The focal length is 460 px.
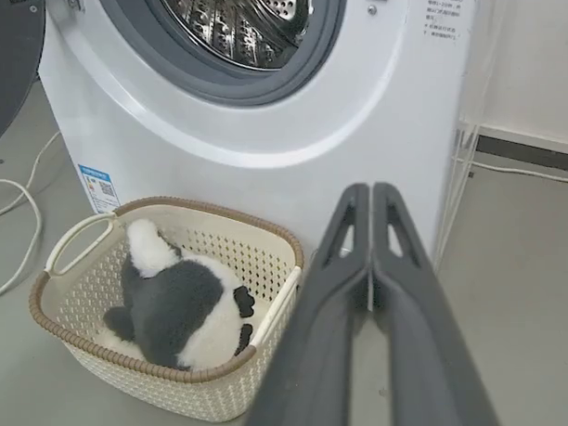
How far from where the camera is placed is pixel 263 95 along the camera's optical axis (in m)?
0.543

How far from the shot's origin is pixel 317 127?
1.726 ft

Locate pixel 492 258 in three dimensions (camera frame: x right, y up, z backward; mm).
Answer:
(360, -81, -761)

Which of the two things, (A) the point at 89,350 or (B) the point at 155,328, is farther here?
(B) the point at 155,328

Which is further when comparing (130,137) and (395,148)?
(130,137)

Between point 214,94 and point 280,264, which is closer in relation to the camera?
point 214,94

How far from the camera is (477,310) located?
0.686m

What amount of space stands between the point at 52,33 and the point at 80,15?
2.13 inches

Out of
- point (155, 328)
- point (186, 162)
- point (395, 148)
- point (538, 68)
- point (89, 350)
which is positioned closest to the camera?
point (395, 148)

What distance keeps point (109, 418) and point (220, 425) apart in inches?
5.45

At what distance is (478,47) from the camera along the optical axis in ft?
1.357

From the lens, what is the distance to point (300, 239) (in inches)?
25.11

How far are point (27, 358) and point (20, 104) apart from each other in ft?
1.144

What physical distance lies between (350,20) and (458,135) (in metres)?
0.158

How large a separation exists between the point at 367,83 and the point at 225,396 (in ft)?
1.229

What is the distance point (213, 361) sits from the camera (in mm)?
600

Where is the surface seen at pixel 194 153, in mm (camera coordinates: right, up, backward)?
(-119, 82, -641)

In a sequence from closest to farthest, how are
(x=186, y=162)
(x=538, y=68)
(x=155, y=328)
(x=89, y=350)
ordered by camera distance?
(x=89, y=350), (x=155, y=328), (x=186, y=162), (x=538, y=68)

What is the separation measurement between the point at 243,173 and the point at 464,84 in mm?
316

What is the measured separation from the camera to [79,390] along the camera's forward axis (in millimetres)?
659

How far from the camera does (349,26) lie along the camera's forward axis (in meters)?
0.435

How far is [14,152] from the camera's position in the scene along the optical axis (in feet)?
3.685

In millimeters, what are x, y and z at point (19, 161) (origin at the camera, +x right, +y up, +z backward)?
(-578, 117, -1097)
